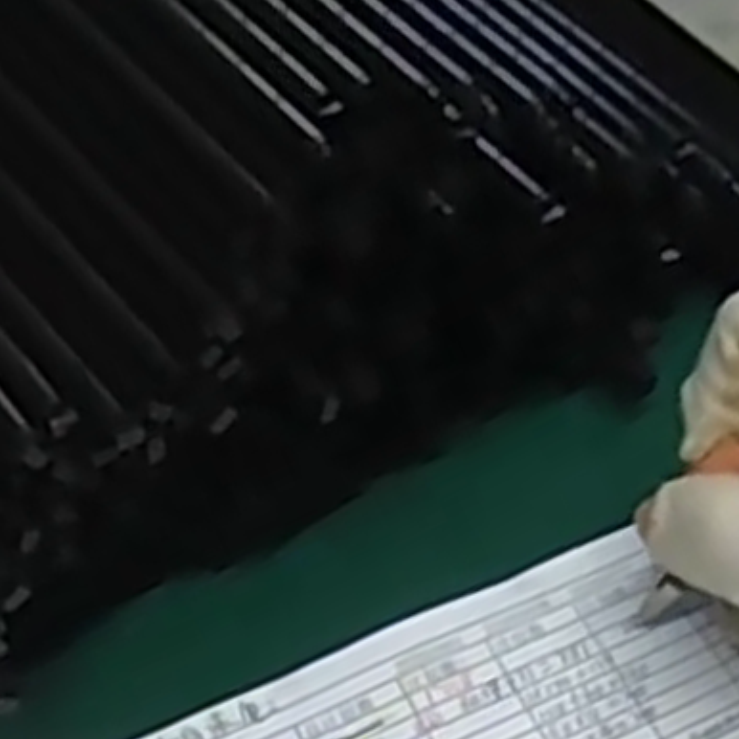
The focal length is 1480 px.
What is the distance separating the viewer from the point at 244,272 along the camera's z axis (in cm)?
28.6

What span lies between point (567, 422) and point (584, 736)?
80mm

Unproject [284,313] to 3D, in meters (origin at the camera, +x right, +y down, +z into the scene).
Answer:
(-0.016, -0.011, 0.294)

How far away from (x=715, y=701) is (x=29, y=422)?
0.474 feet

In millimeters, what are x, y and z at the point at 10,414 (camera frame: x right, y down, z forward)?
(-67, 9, 289)

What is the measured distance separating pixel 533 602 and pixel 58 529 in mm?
98

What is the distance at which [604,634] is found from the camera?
303 mm

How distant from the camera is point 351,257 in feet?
0.978

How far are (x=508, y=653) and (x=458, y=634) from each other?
11 millimetres

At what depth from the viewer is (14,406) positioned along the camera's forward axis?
29.0 centimetres

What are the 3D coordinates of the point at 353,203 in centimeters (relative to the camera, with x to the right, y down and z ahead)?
(-0.3, -3.2, 29.3)

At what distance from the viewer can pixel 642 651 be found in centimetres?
29.9

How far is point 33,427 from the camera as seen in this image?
286mm

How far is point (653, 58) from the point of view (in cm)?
41.8

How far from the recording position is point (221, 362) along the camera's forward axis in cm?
29.3

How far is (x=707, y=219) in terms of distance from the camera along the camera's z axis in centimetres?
34.4
